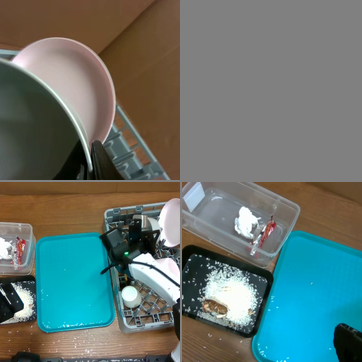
Relative to the end effector, the tissue at x=246, y=220 falls on the left.
The approach depth from the fingertips to the tissue at x=246, y=220 is about 44.1 centimetres.
